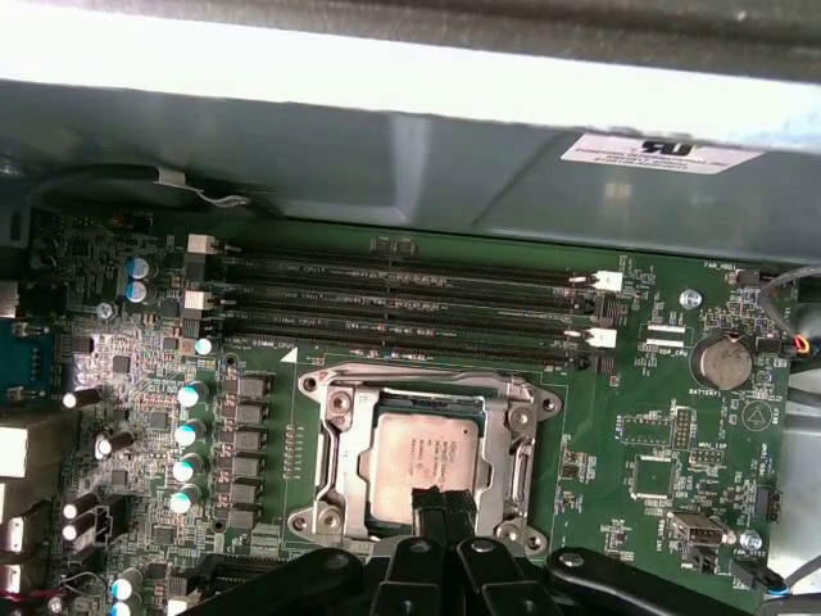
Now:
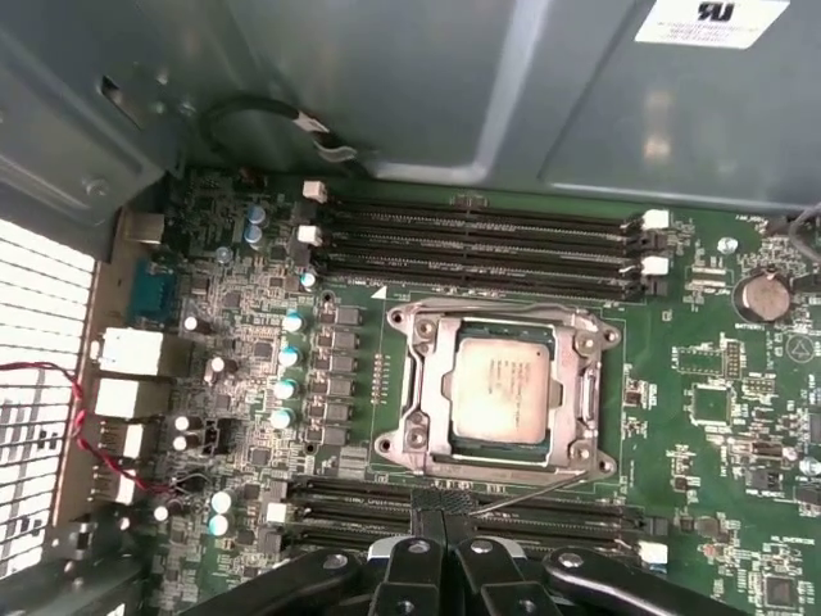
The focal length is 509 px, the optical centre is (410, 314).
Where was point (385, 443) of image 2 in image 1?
[299, 520]
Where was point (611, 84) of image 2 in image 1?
[539, 182]
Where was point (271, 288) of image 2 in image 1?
[165, 350]
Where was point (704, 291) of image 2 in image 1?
[659, 353]
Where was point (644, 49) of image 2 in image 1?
[577, 164]
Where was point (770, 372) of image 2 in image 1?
[721, 442]
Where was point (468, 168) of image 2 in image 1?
[390, 211]
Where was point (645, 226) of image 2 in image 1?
[597, 286]
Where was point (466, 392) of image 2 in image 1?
[384, 472]
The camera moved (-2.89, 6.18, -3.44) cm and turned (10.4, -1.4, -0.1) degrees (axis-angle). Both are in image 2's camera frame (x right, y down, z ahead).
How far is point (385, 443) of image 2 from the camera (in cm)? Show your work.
Same point in image 1: (299, 520)
Lens distortion: small
Corrected for the turn = (299, 520) rotated by (-10.4, 1.4, 0.1) degrees = (301, 636)
Disparity in y = 636 − 443 = 193 px
Pixels from centre = 636 − 314 = 322 px
Depth = (focal length × move down − pixels from centre × move ahead) ÷ disparity = (509 × 6.18 − 322 × (-3.44)) ÷ 193 = (3145.62 − (-1107.68)) ÷ 193 = 4253.3 ÷ 193 = 22.0 cm
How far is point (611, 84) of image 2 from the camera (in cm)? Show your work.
Same point in image 1: (539, 182)
Lens distortion: small
Corrected for the turn = (539, 182) rotated by (-10.4, 1.4, 0.1) degrees = (548, 277)
Disparity in y = 277 − 84 = 193 px
Pixels from centre = 277 − 314 = -37 px
Depth = (focal length × move down − pixels from centre × move ahead) ÷ disparity = (509 × 6.18 − (-37) × (-3.44)) ÷ 193 = (3145.62 − 127.28) ÷ 193 = 3018.34 ÷ 193 = 15.6 cm
